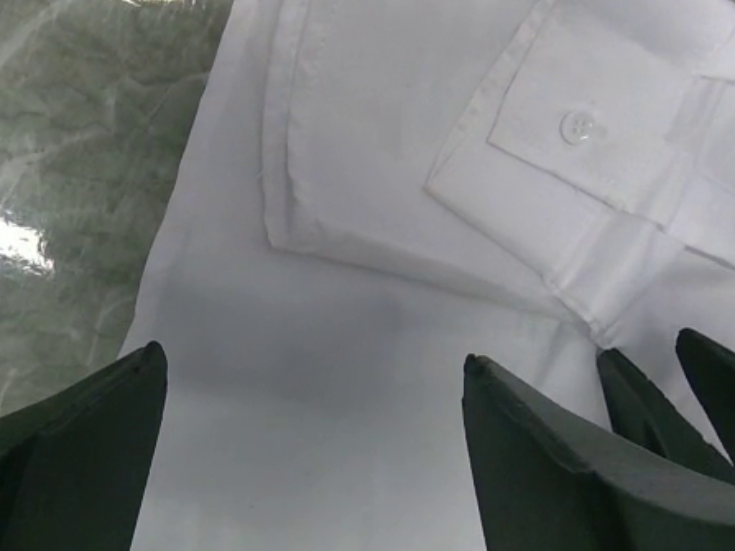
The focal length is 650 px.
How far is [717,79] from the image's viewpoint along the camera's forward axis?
0.238 m

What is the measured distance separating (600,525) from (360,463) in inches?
6.91

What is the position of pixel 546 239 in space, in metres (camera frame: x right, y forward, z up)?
(0.065, 0.236, 0.013)

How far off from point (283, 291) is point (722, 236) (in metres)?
0.179

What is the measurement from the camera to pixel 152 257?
19.2cm

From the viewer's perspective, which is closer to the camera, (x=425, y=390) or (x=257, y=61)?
(x=257, y=61)

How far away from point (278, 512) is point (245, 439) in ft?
0.115

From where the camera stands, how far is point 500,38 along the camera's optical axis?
0.675ft

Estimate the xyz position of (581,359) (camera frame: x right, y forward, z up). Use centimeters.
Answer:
(8.5, 25.9, -3.3)

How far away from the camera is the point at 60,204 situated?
179 mm

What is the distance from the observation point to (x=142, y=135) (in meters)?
0.181

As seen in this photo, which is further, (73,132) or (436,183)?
(436,183)

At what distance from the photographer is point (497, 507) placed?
0.395ft

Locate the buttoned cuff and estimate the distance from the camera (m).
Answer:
(604, 153), 0.232 m

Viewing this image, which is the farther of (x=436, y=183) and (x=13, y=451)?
(x=436, y=183)

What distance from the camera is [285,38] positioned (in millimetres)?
185

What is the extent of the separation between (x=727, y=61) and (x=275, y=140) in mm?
167

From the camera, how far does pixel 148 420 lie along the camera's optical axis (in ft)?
0.444
